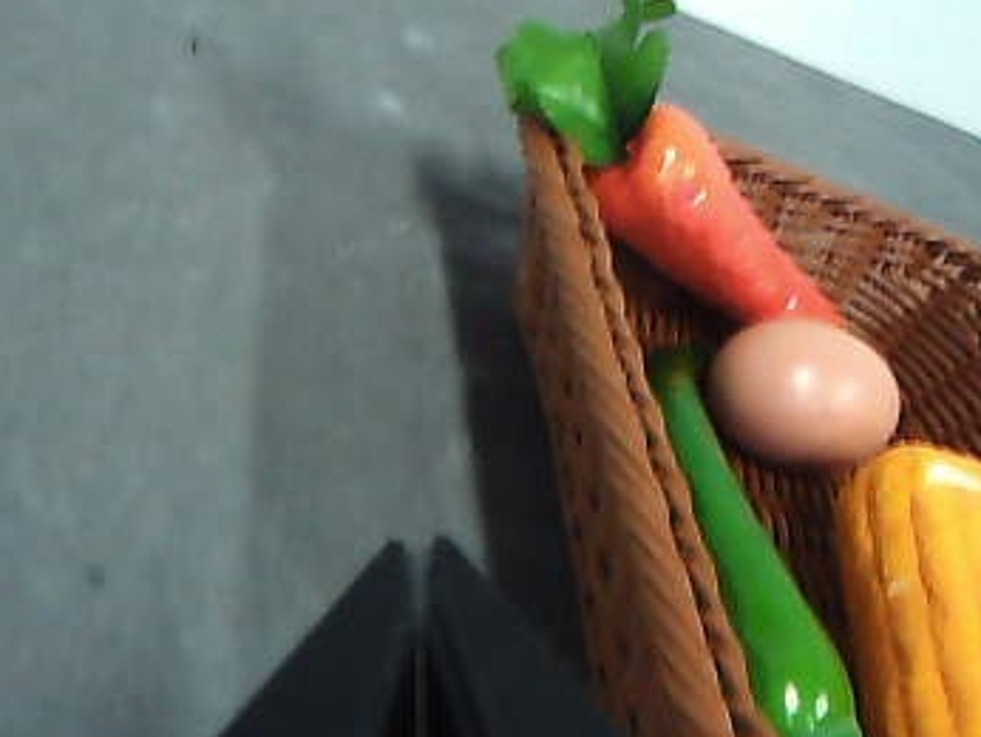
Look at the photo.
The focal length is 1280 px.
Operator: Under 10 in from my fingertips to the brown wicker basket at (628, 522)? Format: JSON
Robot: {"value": true}
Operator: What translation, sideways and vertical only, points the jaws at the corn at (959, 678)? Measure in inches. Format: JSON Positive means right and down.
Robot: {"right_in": 4.5, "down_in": 4.3}
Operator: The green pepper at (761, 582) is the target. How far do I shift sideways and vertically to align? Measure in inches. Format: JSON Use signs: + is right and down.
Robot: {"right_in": 2.9, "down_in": 3.8}
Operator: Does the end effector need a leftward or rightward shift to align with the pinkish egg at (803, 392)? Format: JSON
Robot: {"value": "right"}
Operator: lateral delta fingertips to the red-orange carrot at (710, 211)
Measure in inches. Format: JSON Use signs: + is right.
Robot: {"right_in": 3.4}
